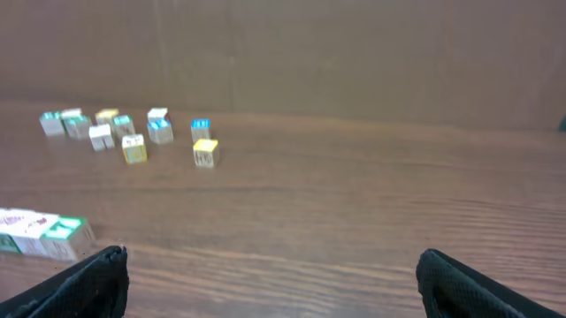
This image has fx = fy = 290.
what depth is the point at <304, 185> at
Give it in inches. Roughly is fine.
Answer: I'd estimate 16 inches.
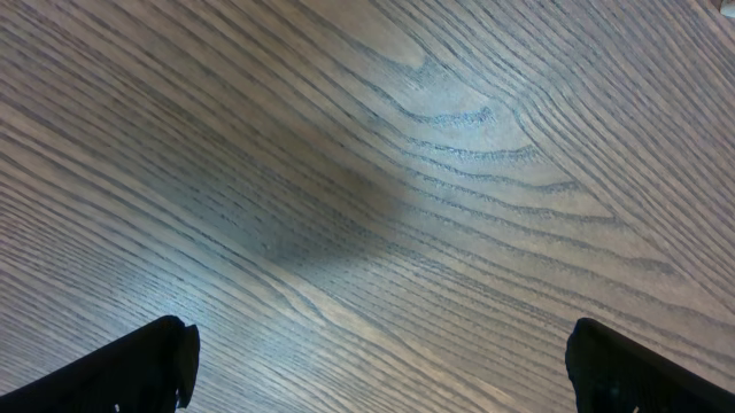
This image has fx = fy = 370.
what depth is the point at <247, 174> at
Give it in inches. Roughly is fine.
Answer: I'd estimate 7 inches.
